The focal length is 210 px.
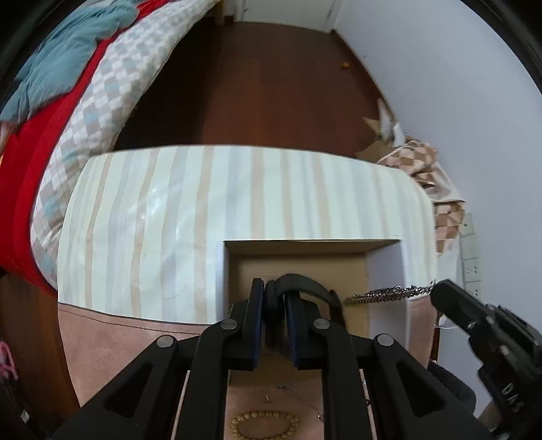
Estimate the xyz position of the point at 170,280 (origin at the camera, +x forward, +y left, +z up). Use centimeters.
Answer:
(20.5, 11.2, -5.6)

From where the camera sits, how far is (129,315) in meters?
0.184

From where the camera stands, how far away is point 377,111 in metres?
0.998

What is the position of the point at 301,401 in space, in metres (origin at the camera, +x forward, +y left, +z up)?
(0.188, -0.036, -0.210)

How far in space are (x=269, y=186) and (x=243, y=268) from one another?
0.342 feet

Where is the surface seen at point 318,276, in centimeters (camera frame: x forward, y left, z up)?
(22.9, -5.2, -5.3)

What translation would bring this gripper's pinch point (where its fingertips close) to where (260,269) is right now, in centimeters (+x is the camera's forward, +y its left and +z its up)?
(9.0, 1.3, -0.8)

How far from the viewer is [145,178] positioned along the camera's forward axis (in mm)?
227

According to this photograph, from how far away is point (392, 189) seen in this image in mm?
280

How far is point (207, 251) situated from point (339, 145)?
0.860 m

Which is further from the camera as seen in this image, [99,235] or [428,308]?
[428,308]

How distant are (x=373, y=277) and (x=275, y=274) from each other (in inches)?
4.74

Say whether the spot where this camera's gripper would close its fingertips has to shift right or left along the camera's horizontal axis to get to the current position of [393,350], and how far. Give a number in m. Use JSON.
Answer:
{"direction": "right", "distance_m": 0.044}

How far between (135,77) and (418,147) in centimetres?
85.4

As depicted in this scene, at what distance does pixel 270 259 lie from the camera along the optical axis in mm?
225

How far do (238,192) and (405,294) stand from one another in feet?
0.678

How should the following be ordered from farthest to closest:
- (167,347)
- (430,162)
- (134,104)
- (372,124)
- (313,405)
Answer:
(372,124)
(430,162)
(134,104)
(313,405)
(167,347)

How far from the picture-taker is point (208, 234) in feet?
0.736

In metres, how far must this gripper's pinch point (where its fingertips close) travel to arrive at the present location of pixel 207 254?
0.114

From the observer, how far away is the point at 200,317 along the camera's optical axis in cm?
20.0

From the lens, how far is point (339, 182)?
10.57 inches

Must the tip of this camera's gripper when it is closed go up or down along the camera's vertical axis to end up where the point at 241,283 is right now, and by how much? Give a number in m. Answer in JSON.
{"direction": "down", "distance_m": 0.022}

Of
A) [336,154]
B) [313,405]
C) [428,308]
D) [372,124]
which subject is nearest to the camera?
[313,405]

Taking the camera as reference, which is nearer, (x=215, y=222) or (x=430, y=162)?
(x=215, y=222)

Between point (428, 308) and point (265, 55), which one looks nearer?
point (428, 308)

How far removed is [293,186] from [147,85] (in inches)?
17.07

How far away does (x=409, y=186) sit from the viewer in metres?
0.285
